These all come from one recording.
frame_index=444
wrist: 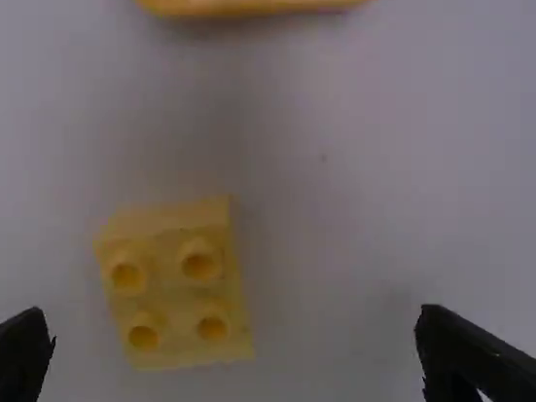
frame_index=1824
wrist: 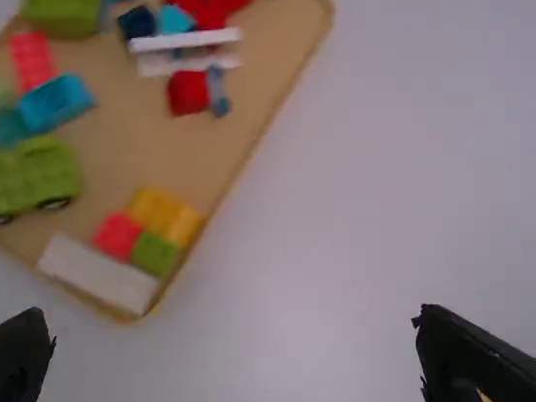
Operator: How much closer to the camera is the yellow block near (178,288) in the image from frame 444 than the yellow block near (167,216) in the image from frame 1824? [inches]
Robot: 9.4 inches.
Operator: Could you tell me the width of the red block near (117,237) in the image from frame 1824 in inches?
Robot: Approximately 1.3 inches.
